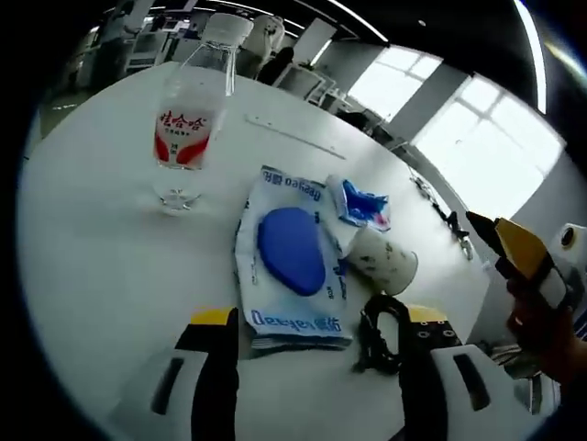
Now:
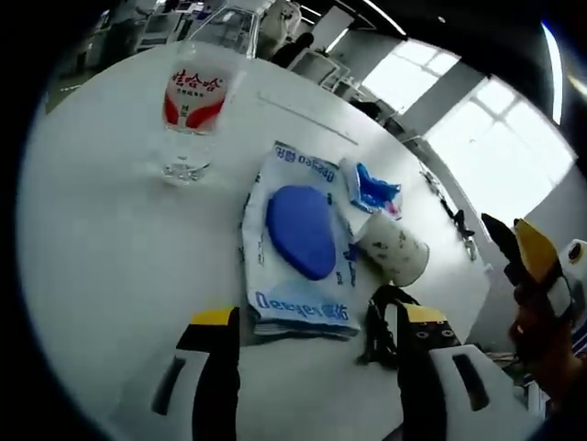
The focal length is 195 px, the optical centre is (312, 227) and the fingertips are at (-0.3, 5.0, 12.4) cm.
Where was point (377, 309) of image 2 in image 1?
[368, 319]
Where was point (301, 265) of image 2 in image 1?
[292, 283]
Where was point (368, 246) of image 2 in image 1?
[356, 260]
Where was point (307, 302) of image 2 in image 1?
[300, 317]
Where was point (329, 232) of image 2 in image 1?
[318, 250]
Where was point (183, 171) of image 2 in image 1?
[178, 202]
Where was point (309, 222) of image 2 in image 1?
[298, 242]
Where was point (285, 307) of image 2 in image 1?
[279, 322]
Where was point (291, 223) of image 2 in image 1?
[281, 244]
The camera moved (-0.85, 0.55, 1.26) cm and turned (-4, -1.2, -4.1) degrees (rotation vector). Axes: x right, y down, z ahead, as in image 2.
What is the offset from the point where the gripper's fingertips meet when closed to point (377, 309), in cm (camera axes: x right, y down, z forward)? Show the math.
In image 1: (368, 319)
Lens distortion: too large to triangulate
Depth by eye ≈ 17.4 cm
Right of the camera ≈ 6.5 cm
Down from the camera ≈ 8.1 cm
From the fingertips = (right, down, depth) − fingertips = (6.5, 8.1, 17.4) − (-0.3, 5.0, 12.4) = (6.8, 3.1, 5.0) cm
Between the fingers? no
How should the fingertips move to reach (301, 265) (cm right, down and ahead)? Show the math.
In image 1: (292, 283)
Lens distortion: small
Without the rotation = (292, 283) rotated by (4, 1.2, 4.1) degrees = (293, 267)
Disparity in x = 293 − 301 = -8 px, too small to triangulate
Depth by eye ≈ 16.6 cm
Right of the camera ≈ -1.0 cm
Down from the camera ≈ 3.4 cm
From the fingertips = (right, down, depth) − fingertips = (-1.0, 3.4, 16.6) − (-0.3, 5.0, 12.4) = (-0.7, -1.6, 4.2) cm
Between the fingers? no
